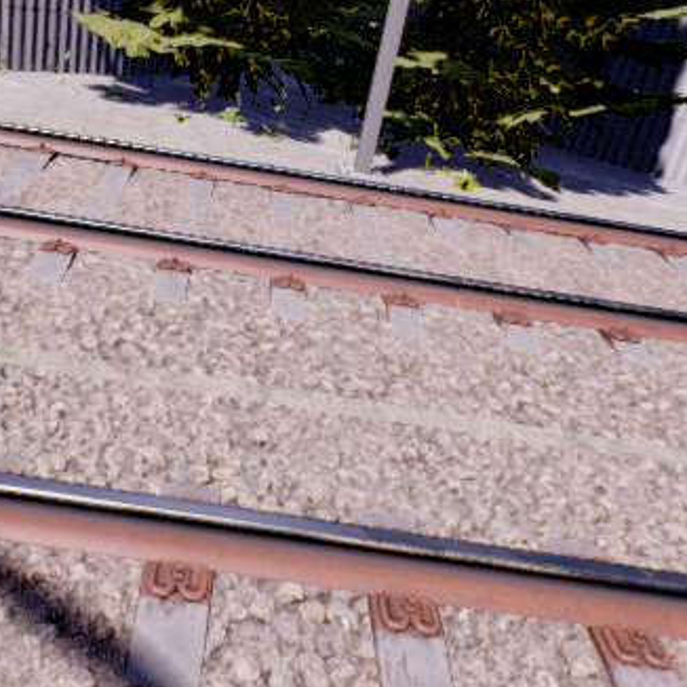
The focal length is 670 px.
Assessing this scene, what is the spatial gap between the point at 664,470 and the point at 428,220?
3.33 meters

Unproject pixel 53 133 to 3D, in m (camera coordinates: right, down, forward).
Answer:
(-2.77, -2.00, 5.90)

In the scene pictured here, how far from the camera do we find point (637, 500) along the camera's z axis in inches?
142

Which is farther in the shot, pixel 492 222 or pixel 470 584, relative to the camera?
pixel 492 222

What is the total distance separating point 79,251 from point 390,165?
546 cm

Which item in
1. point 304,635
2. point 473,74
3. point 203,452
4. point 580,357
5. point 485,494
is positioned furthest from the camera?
point 473,74

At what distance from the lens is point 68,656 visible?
2.13 m

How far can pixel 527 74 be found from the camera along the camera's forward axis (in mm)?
9731

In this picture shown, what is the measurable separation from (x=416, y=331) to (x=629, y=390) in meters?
1.34

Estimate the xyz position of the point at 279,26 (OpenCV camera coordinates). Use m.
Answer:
(-0.89, -4.48, 8.82)

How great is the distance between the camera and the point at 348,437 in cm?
352

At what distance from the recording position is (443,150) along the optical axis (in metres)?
9.11

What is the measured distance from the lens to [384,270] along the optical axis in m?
4.69

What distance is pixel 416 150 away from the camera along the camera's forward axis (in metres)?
10.0

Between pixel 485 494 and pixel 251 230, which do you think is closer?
pixel 485 494

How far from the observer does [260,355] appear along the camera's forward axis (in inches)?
158

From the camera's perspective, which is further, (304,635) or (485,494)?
(485,494)

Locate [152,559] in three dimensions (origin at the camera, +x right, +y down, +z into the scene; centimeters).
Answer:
(-67, 72, 244)

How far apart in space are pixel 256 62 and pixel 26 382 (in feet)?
26.1

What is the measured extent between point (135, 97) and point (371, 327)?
7134mm

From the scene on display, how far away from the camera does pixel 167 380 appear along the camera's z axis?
3.69m

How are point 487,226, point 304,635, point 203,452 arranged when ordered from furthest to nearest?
point 487,226 > point 203,452 > point 304,635

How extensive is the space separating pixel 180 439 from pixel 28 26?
9324mm
